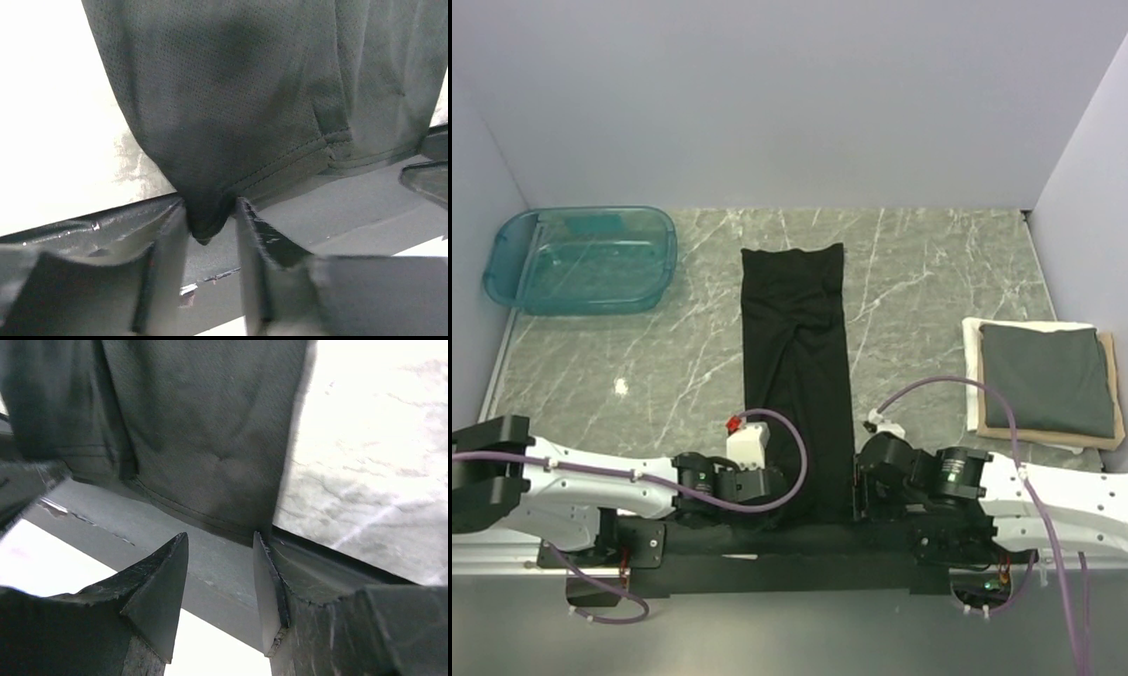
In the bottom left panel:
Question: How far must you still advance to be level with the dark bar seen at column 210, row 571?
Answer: 0.5 centimeters

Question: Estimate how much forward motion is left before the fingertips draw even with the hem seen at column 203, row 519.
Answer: 1.3 centimeters

